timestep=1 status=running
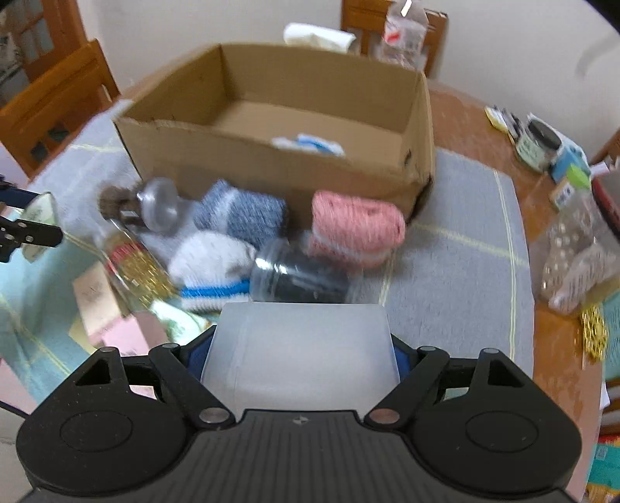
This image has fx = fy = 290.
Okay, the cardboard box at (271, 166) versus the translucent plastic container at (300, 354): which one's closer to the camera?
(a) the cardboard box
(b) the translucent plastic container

(b)

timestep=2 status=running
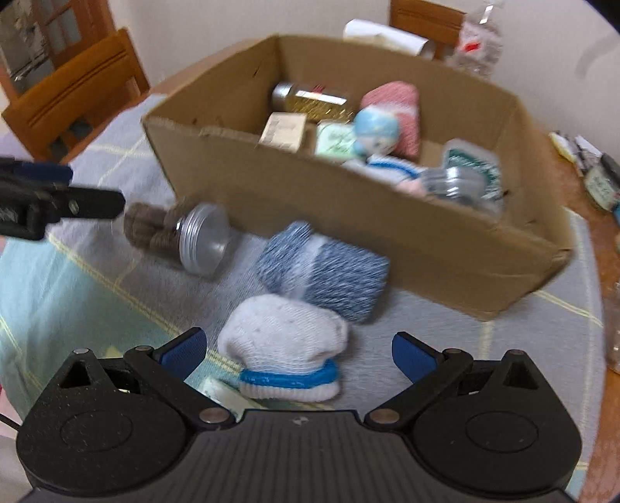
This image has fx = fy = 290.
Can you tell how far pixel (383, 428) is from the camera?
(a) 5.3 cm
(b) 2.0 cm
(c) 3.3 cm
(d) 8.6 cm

(a)

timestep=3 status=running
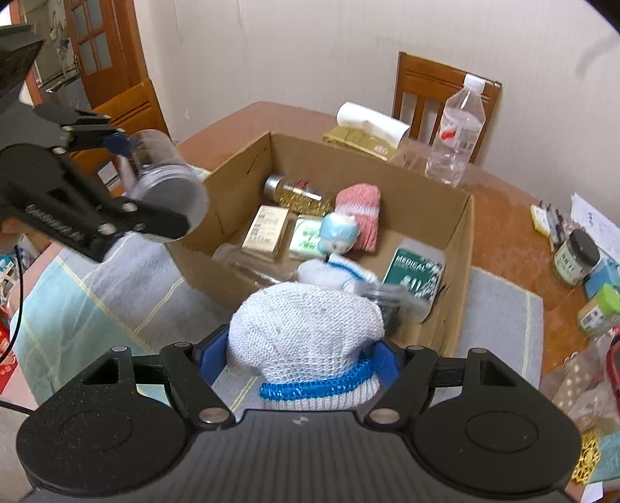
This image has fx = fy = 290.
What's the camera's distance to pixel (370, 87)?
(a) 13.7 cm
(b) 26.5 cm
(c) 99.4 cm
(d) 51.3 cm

(c)

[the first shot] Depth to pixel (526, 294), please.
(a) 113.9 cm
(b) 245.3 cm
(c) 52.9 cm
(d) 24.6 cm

(d)

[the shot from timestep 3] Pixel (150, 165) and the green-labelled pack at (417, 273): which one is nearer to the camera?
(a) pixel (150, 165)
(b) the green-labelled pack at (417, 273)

(a)

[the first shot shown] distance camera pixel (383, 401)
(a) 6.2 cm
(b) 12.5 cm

(a)

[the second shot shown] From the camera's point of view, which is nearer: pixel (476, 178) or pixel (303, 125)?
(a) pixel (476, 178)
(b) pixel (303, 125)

(a)

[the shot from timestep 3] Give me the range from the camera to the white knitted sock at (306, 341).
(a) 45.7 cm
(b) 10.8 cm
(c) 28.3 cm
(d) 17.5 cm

(b)

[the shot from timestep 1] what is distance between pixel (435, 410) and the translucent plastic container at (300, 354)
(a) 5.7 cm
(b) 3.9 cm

(a)

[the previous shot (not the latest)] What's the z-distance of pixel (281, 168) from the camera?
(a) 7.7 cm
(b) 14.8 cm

(b)

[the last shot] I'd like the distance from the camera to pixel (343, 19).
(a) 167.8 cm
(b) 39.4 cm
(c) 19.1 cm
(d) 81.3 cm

(d)

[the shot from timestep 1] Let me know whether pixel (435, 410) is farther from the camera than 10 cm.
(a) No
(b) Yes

(a)

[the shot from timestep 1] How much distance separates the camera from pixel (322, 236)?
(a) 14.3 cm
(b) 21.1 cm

(b)

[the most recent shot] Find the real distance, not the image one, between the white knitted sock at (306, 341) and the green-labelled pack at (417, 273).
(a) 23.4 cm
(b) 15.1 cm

(a)

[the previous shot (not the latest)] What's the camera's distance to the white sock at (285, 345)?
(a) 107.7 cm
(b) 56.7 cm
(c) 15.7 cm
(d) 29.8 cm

(c)

